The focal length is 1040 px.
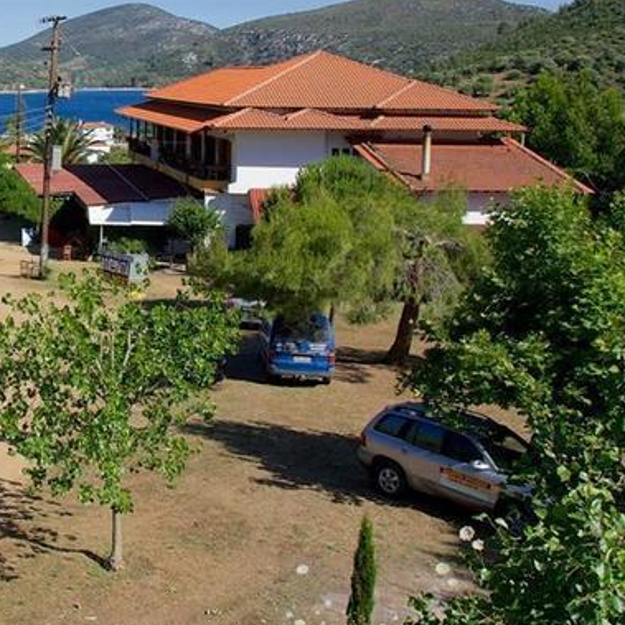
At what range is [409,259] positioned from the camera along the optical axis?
82.0 ft

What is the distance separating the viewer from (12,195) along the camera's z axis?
36302 mm

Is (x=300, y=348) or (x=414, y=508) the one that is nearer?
(x=414, y=508)

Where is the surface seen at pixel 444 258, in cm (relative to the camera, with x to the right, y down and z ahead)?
(314, -130, 2502)

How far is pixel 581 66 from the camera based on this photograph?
66.1 meters

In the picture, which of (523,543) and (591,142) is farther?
(591,142)

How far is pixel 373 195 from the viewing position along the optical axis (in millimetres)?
25910

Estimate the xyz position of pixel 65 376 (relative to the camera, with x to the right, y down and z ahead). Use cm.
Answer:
(-319, 83, 1337)

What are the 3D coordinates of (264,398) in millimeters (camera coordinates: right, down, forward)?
(-1086, 1933, 23587)

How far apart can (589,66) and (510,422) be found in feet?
161

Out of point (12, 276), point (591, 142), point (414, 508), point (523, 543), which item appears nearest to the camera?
point (523, 543)

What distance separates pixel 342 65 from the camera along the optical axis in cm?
4673

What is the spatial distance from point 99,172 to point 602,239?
33022 mm

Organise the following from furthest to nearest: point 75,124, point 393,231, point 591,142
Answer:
point 75,124, point 591,142, point 393,231

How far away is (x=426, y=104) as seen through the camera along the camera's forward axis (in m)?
42.9

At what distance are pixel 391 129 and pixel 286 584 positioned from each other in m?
29.1

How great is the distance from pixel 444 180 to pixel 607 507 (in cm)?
3088

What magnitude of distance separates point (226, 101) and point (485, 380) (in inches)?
1110

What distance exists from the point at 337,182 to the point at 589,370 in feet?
66.7

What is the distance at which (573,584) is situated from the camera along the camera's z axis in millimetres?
4496

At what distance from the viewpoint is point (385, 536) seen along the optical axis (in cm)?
1601

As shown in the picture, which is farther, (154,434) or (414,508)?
(414,508)

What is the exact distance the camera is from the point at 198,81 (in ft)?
168
